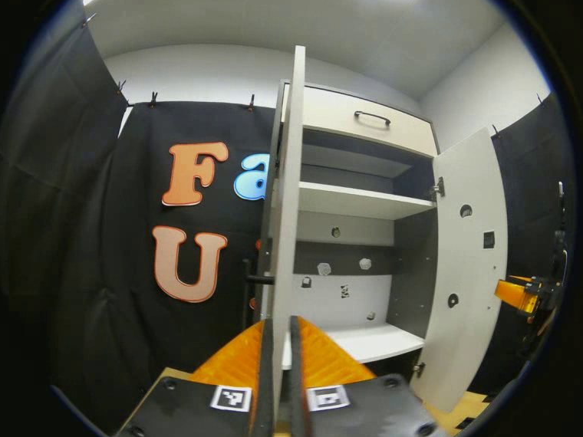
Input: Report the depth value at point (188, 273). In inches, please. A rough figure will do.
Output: Roughly 30 in from the viewpoint.
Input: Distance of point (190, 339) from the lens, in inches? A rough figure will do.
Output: 29 in.
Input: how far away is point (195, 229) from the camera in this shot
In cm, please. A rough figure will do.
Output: The depth is 78 cm.
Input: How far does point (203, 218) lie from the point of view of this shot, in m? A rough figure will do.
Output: It's about 0.79 m away.
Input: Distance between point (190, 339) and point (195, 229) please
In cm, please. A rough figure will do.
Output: Looks like 46 cm.
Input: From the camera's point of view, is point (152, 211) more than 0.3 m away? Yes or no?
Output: yes
